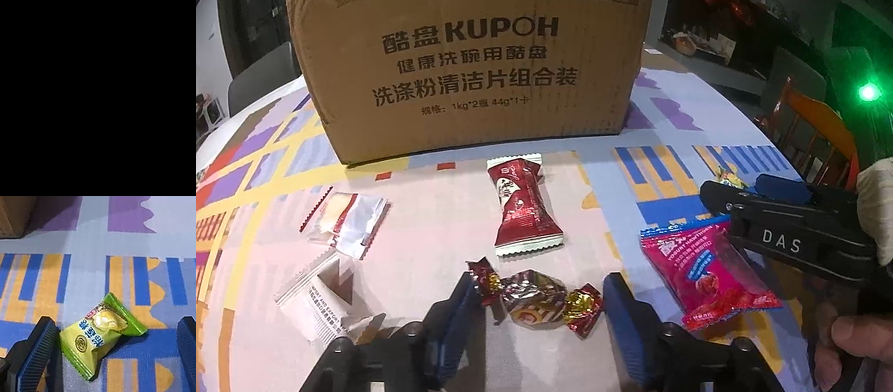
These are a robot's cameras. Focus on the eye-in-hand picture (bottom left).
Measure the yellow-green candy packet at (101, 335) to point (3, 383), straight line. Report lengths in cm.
5.5 centimetres
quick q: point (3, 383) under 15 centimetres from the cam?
yes
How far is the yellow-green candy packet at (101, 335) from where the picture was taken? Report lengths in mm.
111 millimetres
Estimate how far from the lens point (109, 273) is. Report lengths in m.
0.146 metres
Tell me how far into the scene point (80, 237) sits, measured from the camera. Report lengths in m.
0.165 metres
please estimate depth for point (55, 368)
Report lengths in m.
0.116 metres
